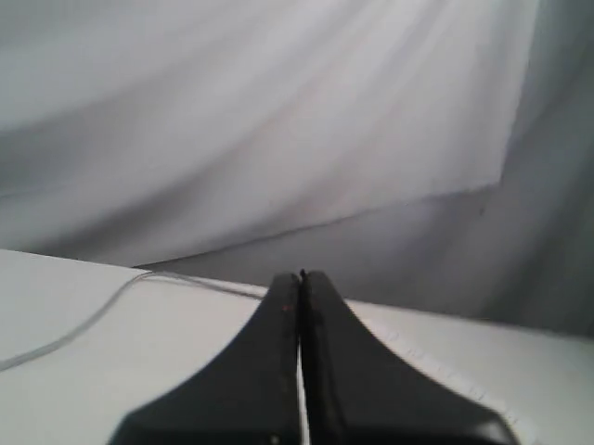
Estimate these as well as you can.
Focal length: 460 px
From where the camera sits, does the surface at (590, 336) lie nearer than the surface at (300, 137)?
1: No 2: Yes
1
Is it the surface at (64, 173) or the surface at (43, 369) that's farther from the camera?
1: the surface at (43, 369) 2: the surface at (64, 173)
2
Of the two, the surface at (158, 296) and the surface at (272, 47), which is closest to the camera?
1: the surface at (272, 47) 2: the surface at (158, 296)
2
What's the as-the-crow-flies distance from the surface at (43, 369) to the surface at (272, 47)?
1: 15.8 centimetres 2: 7.6 centimetres 3: 32.9 centimetres 4: 68.4 centimetres
4
What's the z-distance of the surface at (389, 104) from the camera?
1: 142.5 centimetres 2: 98.2 centimetres
2
